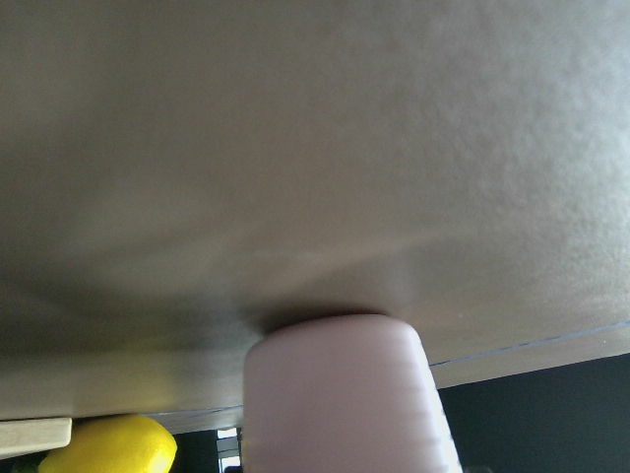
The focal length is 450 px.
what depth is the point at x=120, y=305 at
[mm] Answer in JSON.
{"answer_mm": 98}

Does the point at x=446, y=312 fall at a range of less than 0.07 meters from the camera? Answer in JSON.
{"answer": false}

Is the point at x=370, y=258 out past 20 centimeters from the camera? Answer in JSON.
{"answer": false}

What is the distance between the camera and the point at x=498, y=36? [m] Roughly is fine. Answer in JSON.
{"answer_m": 0.04}

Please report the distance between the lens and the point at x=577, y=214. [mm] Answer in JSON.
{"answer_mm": 88}

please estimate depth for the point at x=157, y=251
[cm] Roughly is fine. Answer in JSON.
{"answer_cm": 7}

